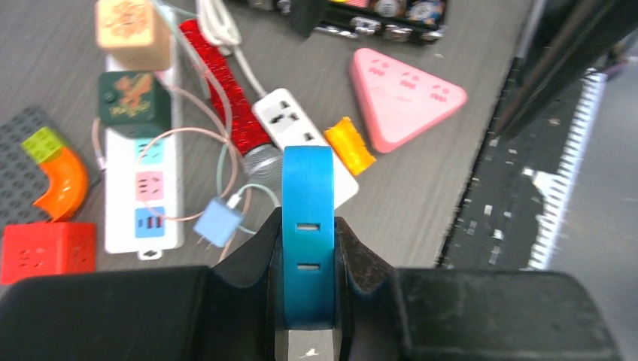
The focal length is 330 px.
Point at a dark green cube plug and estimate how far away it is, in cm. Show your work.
Pixel: (134, 101)
Edge pixels: (134, 71), (134, 138)
Apparent span = 138 − 71 = 67 px
Actual span ≈ 7.1 cm
Distance = focal length × actual span / apparent span = 330 × 7.1 / 67 = 35.0 cm
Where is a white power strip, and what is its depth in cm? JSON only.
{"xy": [138, 232], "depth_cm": 36.2}
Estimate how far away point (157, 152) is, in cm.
37.7
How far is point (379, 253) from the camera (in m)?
0.410
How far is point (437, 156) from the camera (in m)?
0.432
